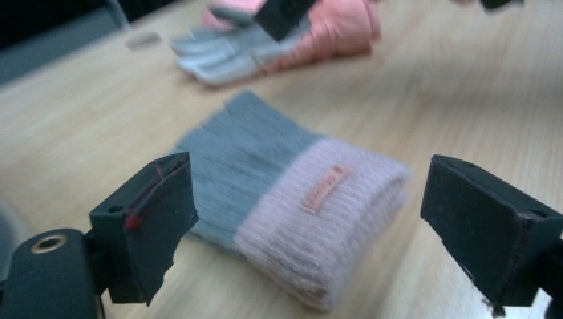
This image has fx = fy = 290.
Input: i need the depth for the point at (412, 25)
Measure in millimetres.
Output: 333
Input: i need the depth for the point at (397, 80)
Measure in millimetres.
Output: 257
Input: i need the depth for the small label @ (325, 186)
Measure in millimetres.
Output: 137
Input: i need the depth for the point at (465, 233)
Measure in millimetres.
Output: 78
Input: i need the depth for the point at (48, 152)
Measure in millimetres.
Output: 259
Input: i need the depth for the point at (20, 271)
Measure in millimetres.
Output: 54
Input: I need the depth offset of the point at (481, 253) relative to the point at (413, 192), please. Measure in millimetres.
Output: -99
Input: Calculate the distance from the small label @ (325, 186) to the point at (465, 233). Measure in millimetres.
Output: 66
